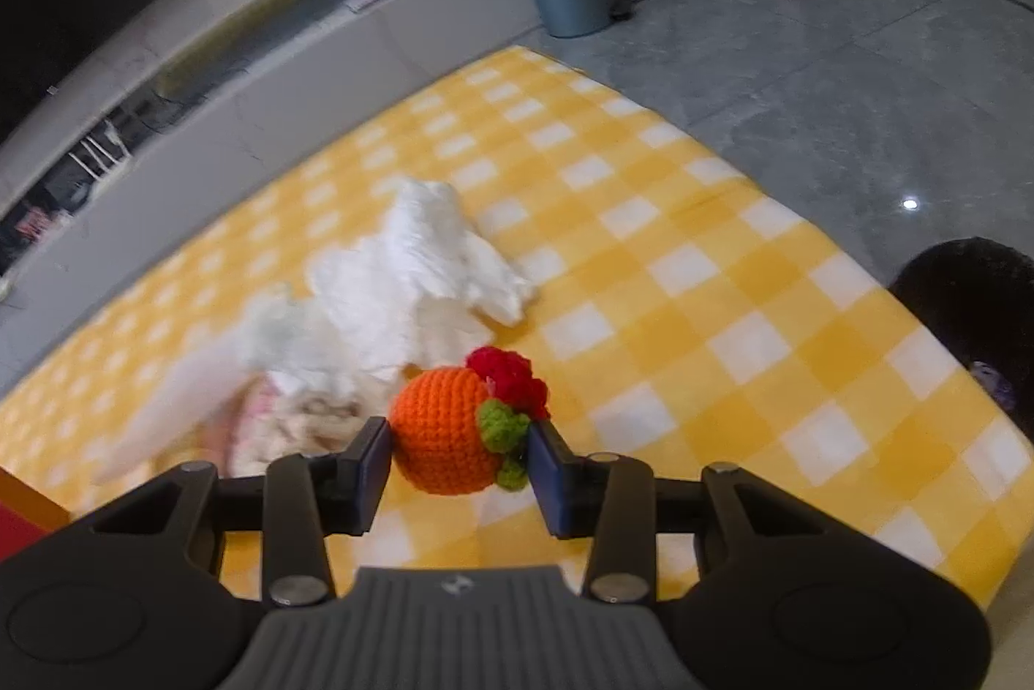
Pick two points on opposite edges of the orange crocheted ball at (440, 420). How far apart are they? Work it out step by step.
Real size: about 3.1 cm
Edges: (429, 370), (456, 494)
Apparent size = sqrt((456 - 429)^2 + (494 - 370)^2) = 127 px
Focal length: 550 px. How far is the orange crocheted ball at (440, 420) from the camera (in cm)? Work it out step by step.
Distance = focal length * real size / apparent size = 550 * 3.1 / 127 = 13.4 cm
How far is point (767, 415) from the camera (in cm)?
18.4
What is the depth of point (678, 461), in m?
0.190
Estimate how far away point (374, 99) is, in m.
1.553
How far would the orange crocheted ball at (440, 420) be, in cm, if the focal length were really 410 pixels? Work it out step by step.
Distance = focal length * real size / apparent size = 410 * 3.1 / 127 = 10.0 cm
